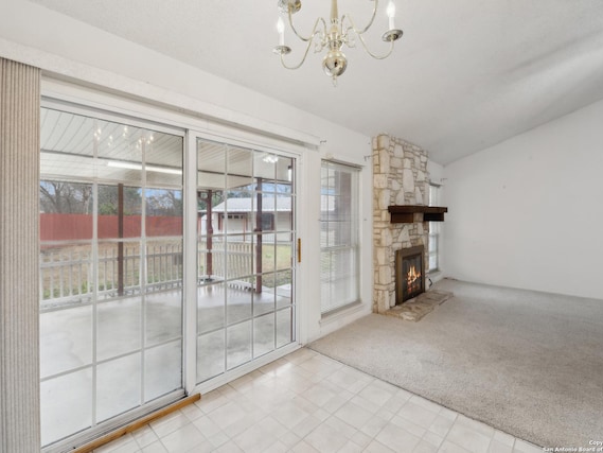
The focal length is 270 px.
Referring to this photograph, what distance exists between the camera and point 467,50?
2.70m

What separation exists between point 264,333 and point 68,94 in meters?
2.49

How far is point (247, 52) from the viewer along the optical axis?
2151 millimetres

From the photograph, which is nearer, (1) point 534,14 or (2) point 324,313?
(1) point 534,14

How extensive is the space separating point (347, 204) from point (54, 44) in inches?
131

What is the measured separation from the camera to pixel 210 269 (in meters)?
2.37

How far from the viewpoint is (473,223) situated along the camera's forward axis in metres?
6.32

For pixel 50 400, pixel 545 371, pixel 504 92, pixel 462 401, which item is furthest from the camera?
pixel 504 92

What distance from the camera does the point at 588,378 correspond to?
2555mm

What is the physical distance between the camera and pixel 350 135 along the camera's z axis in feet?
12.4

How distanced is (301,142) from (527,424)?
3.05 m

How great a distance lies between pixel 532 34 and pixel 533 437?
3.42 metres

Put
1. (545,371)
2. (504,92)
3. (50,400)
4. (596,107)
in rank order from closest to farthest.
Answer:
(50,400) → (545,371) → (504,92) → (596,107)

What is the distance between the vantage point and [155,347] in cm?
208

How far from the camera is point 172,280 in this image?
2.15m

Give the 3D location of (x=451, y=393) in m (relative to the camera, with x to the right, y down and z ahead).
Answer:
(1.25, 1.39, 2.30)

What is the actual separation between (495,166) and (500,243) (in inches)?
65.9

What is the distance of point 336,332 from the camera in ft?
11.5

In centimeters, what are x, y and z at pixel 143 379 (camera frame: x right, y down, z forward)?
(-120, 116, 203)

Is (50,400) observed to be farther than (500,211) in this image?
No

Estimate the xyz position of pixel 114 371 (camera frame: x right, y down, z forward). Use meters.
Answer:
(-1.34, 1.04, 1.91)

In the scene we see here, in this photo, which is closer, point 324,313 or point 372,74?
point 372,74

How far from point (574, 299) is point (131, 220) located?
6.99 meters
